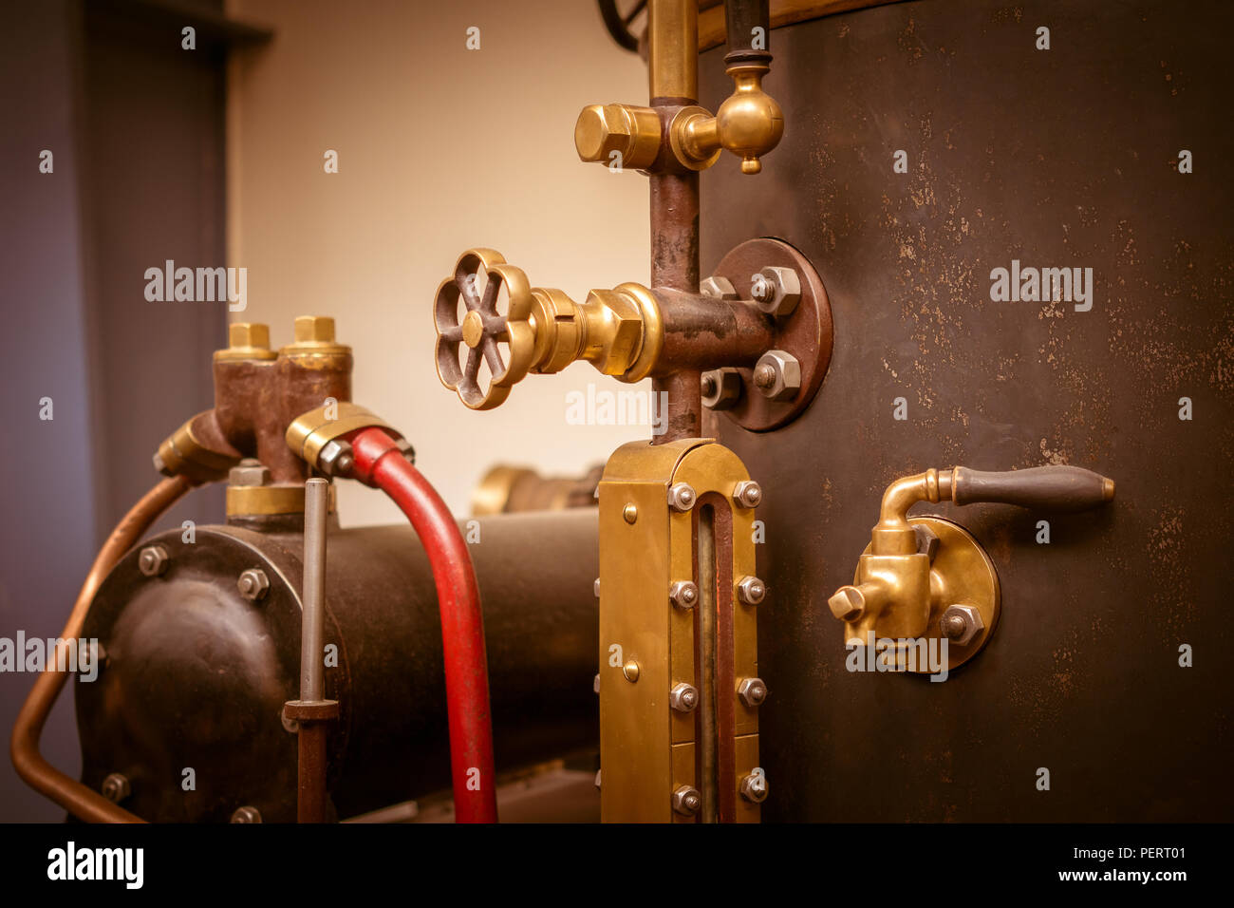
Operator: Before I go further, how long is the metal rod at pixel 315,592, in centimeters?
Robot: Around 10.5 centimeters long.
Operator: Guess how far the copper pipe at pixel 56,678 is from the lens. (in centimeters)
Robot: 94.8 centimeters, roughly.
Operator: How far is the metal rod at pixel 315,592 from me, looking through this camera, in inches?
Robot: Roughly 31.8 inches.
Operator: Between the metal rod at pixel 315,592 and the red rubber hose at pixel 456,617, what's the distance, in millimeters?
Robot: Around 73 millimeters.
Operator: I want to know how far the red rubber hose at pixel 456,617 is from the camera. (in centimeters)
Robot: About 84.0 centimeters.
